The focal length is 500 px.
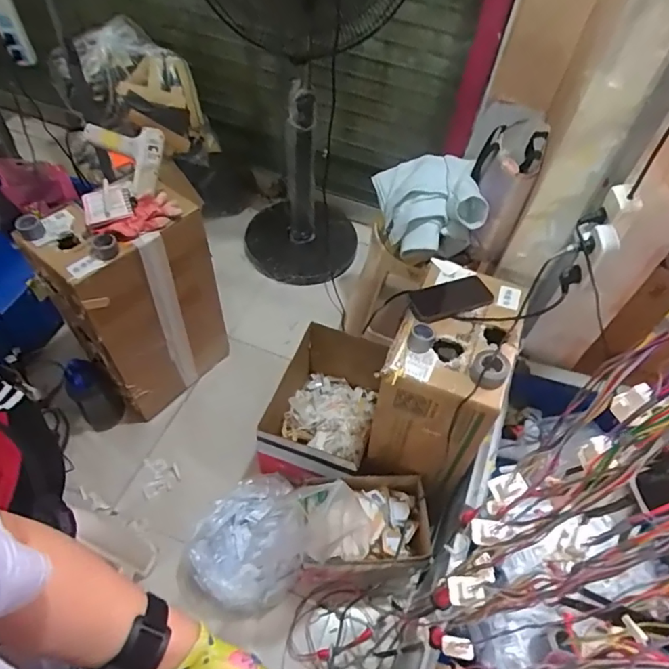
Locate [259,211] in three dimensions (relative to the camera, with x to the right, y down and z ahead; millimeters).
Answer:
(-300, -489, 1986)

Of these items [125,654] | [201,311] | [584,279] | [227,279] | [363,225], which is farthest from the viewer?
[363,225]

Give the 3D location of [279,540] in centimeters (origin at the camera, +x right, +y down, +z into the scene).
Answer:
(-12.4, 46.5, 112.5)

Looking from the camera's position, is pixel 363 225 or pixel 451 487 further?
pixel 363 225

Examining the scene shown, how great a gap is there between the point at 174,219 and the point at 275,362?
582mm

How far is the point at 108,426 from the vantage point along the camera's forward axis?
1428mm

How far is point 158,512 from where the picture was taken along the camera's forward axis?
4.203 ft

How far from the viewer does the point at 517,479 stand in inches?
23.50

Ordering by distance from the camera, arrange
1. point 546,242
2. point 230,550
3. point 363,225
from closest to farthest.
point 546,242, point 230,550, point 363,225

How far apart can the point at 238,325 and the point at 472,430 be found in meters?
0.934

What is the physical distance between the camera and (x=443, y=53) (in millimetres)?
1729

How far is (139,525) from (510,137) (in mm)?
1316

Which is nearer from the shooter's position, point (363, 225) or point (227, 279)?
point (227, 279)

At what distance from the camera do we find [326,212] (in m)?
1.952

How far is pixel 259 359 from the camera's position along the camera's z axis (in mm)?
1549

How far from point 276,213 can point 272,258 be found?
25.1 cm

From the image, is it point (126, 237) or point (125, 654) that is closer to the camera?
point (125, 654)

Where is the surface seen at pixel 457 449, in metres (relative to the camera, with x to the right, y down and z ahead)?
(0.241, 0.225, 0.979)

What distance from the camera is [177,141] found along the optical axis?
5.540 ft

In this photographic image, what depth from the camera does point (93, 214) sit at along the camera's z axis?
1073 mm

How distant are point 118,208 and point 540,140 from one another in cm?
97.2

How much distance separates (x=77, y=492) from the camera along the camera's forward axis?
51.97 inches

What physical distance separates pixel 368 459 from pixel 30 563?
2.914ft
